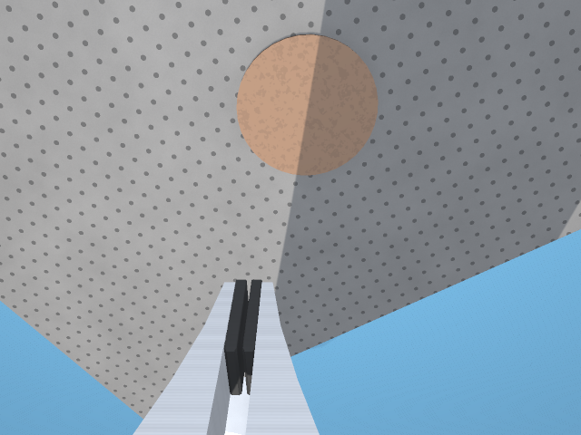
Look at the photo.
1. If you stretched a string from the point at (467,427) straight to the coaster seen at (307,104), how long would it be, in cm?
Roughly 182.3 centimeters.
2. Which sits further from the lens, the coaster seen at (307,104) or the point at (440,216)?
It would be the point at (440,216).
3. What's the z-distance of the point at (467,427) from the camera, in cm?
It's 173.4 centimeters away.
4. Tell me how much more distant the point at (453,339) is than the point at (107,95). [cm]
By about 117.9 centimeters.
